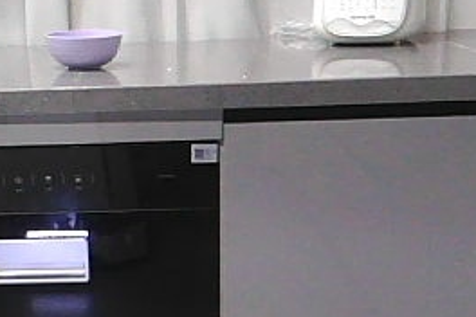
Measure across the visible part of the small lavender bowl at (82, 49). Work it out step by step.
Actual span ≈ 11.4 cm
Edges: (49, 49), (118, 49)
Apparent span = 118 - 49 = 69 px
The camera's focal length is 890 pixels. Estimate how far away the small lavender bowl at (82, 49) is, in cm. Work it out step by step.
Distance from the camera = focal length × actual span / apparent span = 890 × 11.4 / 69 = 147.0 cm
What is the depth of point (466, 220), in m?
1.387
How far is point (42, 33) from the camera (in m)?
1.930
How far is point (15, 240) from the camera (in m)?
1.433
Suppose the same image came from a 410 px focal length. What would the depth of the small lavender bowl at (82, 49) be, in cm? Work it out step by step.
Distance from the camera = focal length × actual span / apparent span = 410 × 11.4 / 69 = 67.7 cm
